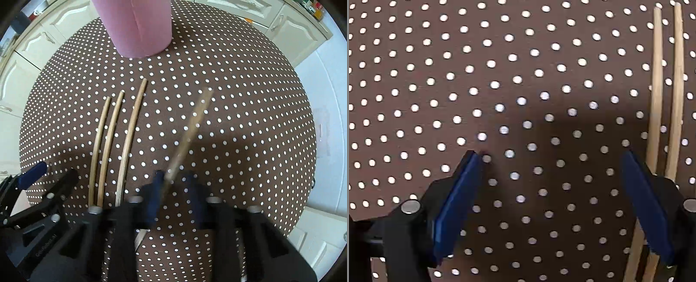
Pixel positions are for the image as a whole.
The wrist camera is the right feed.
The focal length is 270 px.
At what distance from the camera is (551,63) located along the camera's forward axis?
0.13 metres

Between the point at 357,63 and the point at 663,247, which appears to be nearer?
the point at 663,247

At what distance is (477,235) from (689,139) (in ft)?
0.41

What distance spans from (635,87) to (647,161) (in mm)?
39

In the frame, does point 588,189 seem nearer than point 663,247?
No

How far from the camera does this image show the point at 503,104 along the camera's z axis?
5.16 inches

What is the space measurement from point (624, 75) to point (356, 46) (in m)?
0.16

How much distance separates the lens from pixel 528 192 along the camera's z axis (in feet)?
0.42

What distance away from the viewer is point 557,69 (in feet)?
0.43

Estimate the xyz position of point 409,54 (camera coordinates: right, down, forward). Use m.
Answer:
(-0.065, -0.045, 0.134)

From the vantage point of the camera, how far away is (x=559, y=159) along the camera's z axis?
0.425ft

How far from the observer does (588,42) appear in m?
0.13

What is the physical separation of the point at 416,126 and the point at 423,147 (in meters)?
0.01

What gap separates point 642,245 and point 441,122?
0.406ft

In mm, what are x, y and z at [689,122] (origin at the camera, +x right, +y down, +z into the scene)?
(91, -7, 126)

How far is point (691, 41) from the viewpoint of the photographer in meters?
0.13

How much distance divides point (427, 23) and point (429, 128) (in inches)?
2.37

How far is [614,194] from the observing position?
0.422 feet

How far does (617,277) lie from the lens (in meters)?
0.13

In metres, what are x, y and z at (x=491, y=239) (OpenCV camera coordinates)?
(-0.017, 0.051, 0.130)
